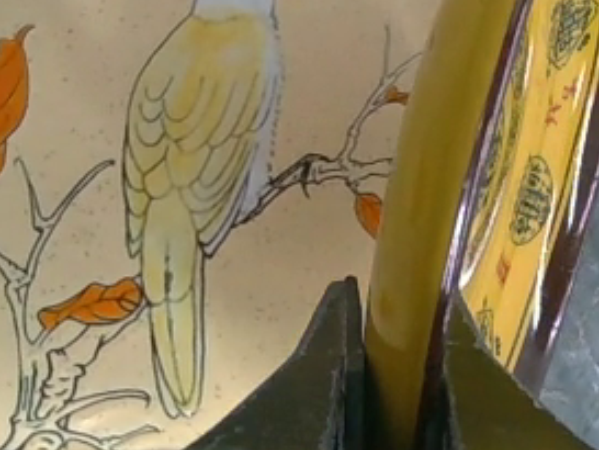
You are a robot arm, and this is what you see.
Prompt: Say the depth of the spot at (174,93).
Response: 185 mm

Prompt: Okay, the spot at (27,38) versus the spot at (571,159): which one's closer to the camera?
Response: the spot at (27,38)

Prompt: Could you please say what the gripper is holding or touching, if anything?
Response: A smooth, curved yellow object.

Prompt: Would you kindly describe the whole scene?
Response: A beige surface shows a drawing of a pale yellow bird perched among bare branches with a few orange leaves. In front of it, dark gripper fingers are at the bottom beside a curved yellow object. On the right there is a shiny yellow strip with dark and red markings, next to a grey surface.

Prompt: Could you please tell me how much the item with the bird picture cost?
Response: I'm sorry, but the photo doesn't show what it cost.

